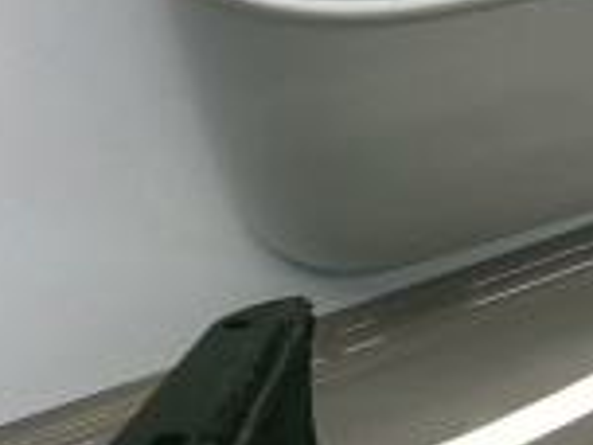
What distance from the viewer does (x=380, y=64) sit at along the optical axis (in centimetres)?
13.5

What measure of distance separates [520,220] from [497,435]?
49mm

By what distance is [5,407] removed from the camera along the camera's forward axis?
0.18 metres

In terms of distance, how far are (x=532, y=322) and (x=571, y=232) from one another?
0.03 metres

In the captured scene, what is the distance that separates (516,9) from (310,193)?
0.05 m

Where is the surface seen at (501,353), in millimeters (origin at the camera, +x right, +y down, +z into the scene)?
(43, 28, 175)

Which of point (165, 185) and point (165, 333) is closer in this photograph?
point (165, 333)

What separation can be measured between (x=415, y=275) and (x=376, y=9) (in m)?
0.08

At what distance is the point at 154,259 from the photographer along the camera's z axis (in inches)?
7.93

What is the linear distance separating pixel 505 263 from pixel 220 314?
0.209ft

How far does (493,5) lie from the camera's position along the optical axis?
0.421 ft

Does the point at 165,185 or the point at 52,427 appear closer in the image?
the point at 52,427

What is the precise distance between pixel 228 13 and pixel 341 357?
3.03 inches

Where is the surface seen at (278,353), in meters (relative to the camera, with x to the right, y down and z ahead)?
(-0.001, 0.013, 0.088)

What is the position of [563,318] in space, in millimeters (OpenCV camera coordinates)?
(59, 21, 178)

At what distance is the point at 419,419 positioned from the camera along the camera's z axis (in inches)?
6.60

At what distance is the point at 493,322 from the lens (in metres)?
0.18

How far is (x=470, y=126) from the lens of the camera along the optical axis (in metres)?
0.15

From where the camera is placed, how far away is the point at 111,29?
0.25 meters

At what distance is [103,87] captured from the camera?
0.24m
